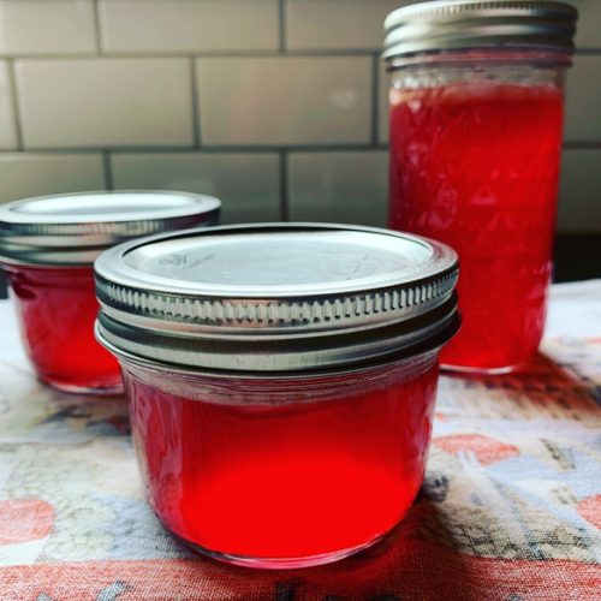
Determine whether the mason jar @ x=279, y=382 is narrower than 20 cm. yes
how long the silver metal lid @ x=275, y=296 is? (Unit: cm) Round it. 9 cm end to end.
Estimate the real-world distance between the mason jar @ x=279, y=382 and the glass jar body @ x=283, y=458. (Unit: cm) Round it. 2 cm
